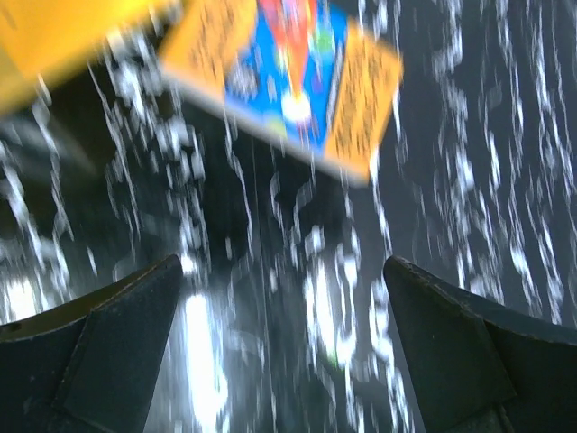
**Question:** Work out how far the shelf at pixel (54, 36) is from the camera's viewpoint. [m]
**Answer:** 0.248 m

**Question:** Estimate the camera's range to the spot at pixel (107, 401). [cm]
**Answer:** 8.7 cm

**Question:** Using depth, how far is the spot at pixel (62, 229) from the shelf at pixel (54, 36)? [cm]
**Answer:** 13.8 cm

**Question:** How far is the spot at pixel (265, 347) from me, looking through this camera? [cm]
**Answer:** 30.5 cm

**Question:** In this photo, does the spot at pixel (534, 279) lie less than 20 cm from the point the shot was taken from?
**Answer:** No

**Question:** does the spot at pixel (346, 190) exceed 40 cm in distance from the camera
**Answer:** No

